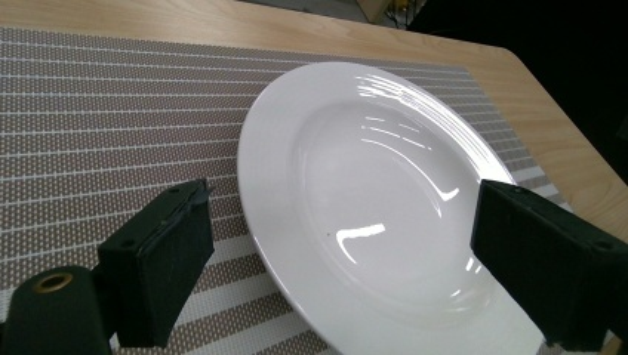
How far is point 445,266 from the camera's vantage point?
8.46 inches

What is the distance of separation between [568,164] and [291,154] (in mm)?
373

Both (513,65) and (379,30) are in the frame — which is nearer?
(379,30)

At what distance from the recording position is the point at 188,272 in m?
0.08

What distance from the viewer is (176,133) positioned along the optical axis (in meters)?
0.19

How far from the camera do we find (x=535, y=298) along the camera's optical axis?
73mm

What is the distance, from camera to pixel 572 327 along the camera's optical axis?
0.07 meters

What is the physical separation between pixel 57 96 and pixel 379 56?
0.902 feet

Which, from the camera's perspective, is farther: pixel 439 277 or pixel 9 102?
pixel 439 277

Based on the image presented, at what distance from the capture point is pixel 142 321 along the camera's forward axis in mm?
63

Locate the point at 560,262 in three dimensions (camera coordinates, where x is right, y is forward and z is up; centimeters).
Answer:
(5.2, 6.7, -1.8)

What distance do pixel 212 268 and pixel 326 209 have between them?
3.02 inches

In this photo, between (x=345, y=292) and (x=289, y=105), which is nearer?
(x=345, y=292)

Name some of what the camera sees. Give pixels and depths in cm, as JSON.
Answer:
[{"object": "plate", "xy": [385, 193], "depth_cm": 22.7}]

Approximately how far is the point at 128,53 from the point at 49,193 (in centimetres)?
10.5

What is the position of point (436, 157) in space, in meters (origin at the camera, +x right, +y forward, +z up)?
(0.094, 0.248, 0.016)

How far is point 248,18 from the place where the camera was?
0.912ft

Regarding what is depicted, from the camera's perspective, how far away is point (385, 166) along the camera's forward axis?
0.778ft
